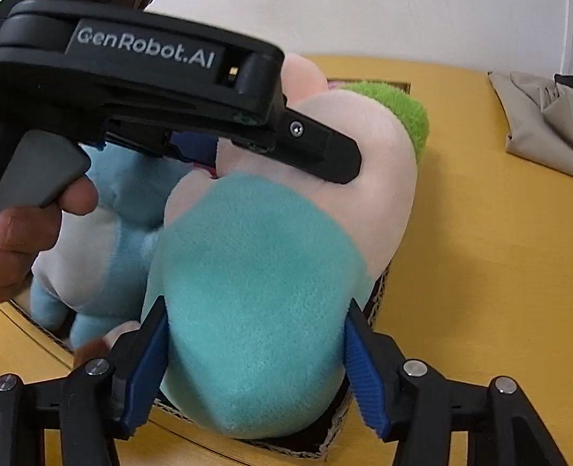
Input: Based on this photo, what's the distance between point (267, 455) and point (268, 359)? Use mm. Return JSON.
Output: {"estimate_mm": 129}
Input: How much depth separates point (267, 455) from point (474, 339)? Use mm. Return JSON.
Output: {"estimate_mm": 40}
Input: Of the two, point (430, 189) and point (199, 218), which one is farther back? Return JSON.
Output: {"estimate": "point (430, 189)"}
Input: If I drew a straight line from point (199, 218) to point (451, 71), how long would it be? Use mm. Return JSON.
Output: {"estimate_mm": 743}
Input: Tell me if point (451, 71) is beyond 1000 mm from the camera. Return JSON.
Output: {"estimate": false}
